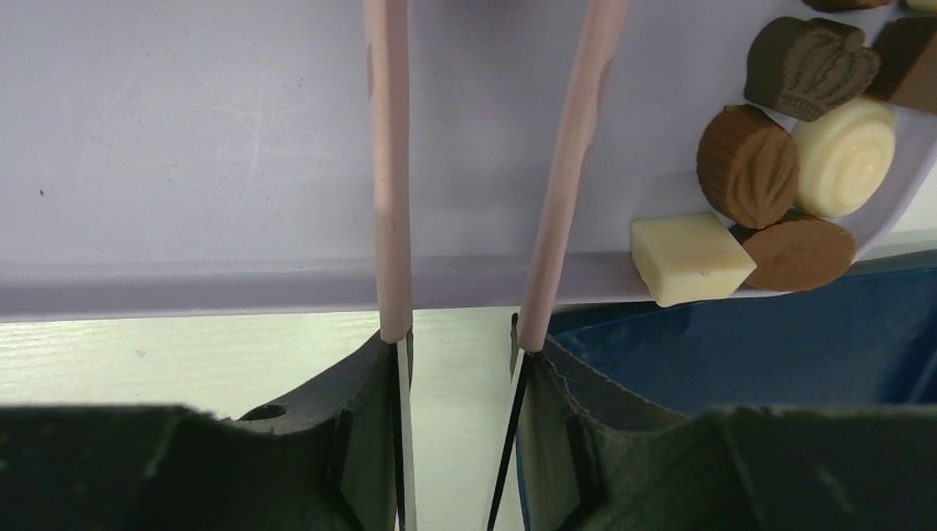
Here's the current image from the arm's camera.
[request] For the lilac tray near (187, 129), what's the left/right correction for the gripper (millimetres)? A rough figure will do.
[reply] left: 71 millimeters
[request] Left or right: where is the dark oval chocolate near (801, 251) relative to the jaws?
[reply] right
[request] In the approach direction, what's the distance between the fingertips and the dark oval chocolate near (801, 251) (millimetres)? A rough figure will do.
[reply] 13 millimeters
[request] how far do the fingers have to go forward to get to the lilac tray
(Unit: millimetres) A rough figure will do.
[reply] 25 millimeters
